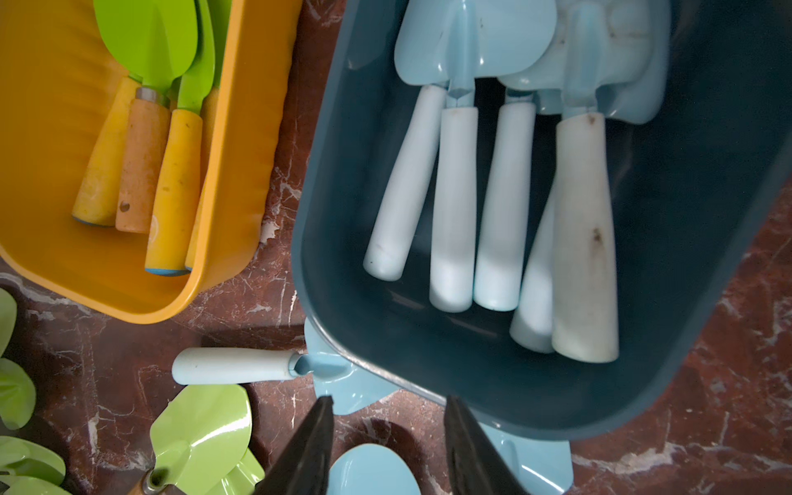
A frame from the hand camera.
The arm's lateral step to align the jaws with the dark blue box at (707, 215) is 12 cm right.
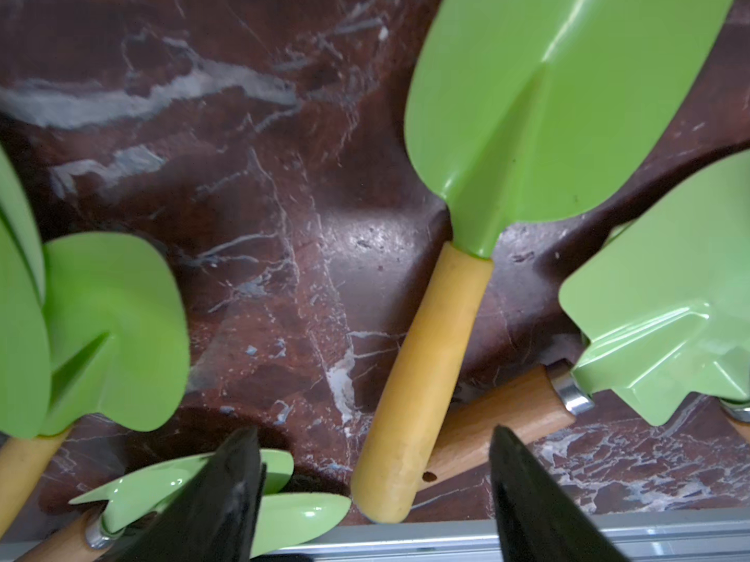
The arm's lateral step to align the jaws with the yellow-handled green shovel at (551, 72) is 5 cm right.
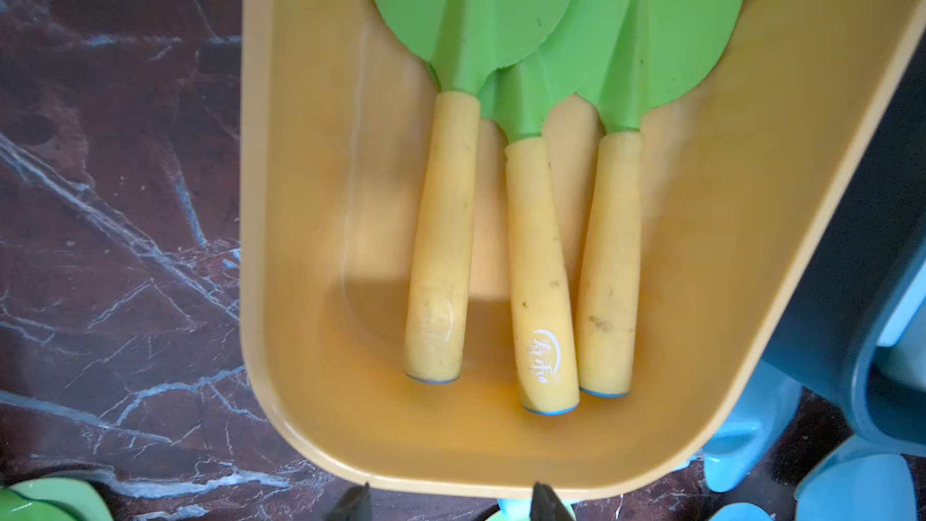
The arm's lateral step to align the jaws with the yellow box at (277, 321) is 5 cm left.
